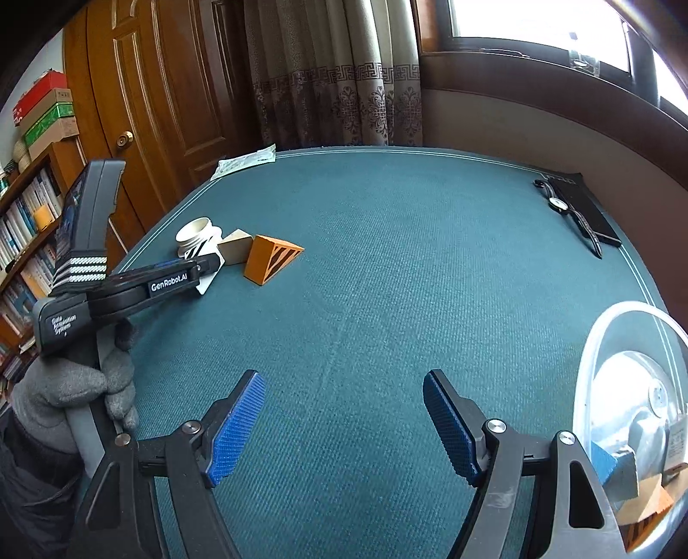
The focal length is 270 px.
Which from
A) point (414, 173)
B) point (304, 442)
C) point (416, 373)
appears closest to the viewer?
point (304, 442)

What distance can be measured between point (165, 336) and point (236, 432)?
176 mm

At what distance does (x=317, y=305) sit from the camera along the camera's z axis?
204 mm

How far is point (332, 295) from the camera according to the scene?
20.9 centimetres

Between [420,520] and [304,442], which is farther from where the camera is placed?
[304,442]

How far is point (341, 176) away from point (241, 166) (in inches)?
9.93

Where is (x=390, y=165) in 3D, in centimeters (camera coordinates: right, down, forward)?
(7.0, -21.7, 37.4)

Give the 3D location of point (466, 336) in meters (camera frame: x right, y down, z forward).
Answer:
(0.083, 0.023, 0.168)

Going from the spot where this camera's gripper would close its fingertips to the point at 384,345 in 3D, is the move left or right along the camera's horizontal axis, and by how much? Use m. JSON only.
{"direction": "right", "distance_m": 0.024}

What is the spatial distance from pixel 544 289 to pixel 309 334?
7.92 inches

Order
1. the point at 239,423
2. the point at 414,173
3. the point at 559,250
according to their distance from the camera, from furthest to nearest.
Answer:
the point at 414,173, the point at 559,250, the point at 239,423

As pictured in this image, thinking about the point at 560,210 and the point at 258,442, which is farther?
the point at 560,210

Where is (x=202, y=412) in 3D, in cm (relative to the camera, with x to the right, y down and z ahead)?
(-9.9, 7.5, 15.2)

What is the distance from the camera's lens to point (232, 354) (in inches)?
7.18

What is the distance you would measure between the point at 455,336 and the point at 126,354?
0.230m

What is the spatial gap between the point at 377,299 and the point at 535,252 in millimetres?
175

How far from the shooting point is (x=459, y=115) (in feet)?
1.601

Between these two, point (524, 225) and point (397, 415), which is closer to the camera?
point (397, 415)

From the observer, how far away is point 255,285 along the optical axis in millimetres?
229

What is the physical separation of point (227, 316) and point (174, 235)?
228 mm

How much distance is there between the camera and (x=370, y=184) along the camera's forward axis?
1.092ft

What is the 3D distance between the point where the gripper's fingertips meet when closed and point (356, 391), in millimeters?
31

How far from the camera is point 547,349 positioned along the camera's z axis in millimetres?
148

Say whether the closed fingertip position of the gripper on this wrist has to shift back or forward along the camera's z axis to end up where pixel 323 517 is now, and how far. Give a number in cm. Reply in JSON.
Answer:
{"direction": "back", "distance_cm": 2.3}

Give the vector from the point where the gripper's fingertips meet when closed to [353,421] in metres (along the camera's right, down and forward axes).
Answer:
(0.003, 0.032, 0.013)

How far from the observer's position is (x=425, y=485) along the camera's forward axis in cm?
11.1

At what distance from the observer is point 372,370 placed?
16.2cm
